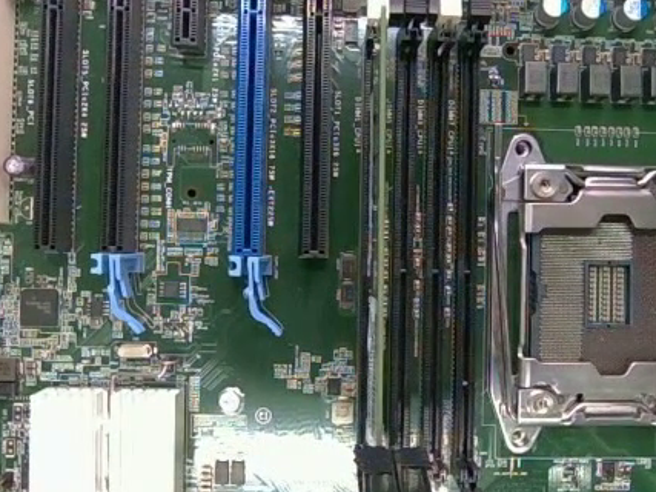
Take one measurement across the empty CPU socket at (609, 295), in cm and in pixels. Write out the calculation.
True span: about 8.3 cm
Opposite edges: (608, 167), (610, 422)
Apparent span = sqrt((610 - 608)^2 + (422 - 167)^2) = 255 px
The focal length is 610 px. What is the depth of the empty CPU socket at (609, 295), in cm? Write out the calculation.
Distance = focal length * true span / apparent span = 610 * 8.3 / 255 = 19.9 cm
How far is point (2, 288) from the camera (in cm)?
19.3
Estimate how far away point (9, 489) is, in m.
0.191
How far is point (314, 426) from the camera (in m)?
0.195
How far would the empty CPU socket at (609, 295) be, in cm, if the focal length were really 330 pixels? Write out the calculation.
Distance = focal length * true span / apparent span = 330 * 8.3 / 255 = 10.7 cm
